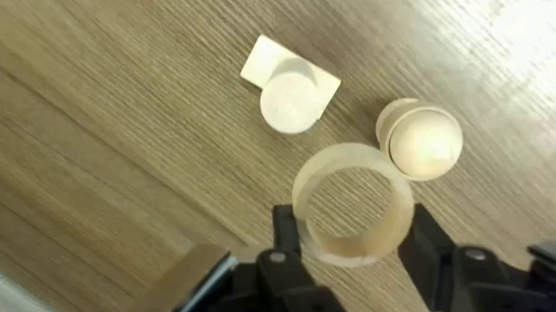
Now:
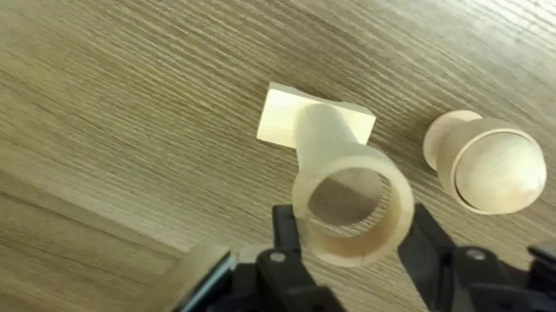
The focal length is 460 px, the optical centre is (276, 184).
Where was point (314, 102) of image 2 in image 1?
[294, 56]
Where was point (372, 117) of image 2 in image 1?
[338, 81]
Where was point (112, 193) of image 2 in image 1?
[105, 99]
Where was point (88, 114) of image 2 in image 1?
[103, 24]
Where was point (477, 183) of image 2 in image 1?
[404, 146]
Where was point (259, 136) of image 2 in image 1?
[242, 75]
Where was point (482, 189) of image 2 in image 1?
[407, 151]
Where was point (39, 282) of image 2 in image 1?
[21, 164]
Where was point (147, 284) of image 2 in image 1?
[115, 189]
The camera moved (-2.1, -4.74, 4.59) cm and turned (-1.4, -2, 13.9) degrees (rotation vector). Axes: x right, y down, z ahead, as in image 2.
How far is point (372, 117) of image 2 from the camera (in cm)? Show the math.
Same point in image 1: (338, 81)
Lens distortion: small
Without the rotation = (338, 81) rotated by (1.4, 2, -13.9) degrees = (326, 55)
Disparity in y = 55 − 117 = -62 px
Pixels from centre = 55 − 184 = -129 px
Depth = (focal length × move down − pixels from centre × move ahead) / disparity = (460 × (-4.74) − (-129) × 4.59) / (-62) = (-2180.4 − (-592.11)) / (-62) = -1588.29 / (-62) = 25.6 cm
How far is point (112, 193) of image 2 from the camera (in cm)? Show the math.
Same point in image 1: (105, 99)
Lens distortion: small
Without the rotation = (105, 99) rotated by (1.4, 2, -13.9) degrees = (106, 130)
Disparity in y = 130 − 193 = -63 px
Pixels from centre = 130 − 184 = -54 px
Depth = (focal length × move down − pixels from centre × move ahead) / disparity = (460 × (-4.74) − (-54) × 4.59) / (-63) = (-2180.4 − (-247.86)) / (-63) = -1932.54 / (-63) = 30.7 cm
